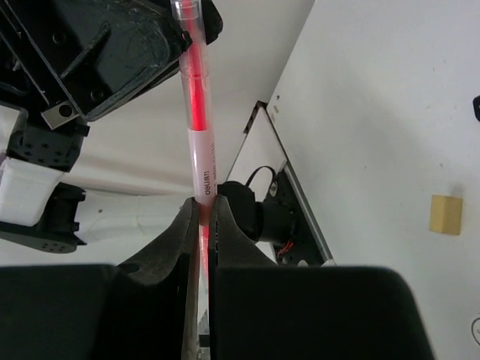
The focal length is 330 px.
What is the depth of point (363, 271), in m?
0.033
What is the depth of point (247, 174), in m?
0.753
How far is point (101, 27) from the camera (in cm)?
12.8
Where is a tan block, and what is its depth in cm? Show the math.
Pixel: (446, 215)
Opposite edges: (444, 233), (447, 196)
Apparent size = sqrt((447 - 444)^2 + (233 - 196)^2) = 37 px
Physical size ≈ 3.1 cm
Depth = focal length * physical size / apparent size = 330 * 3.1 / 37 = 27.6 cm
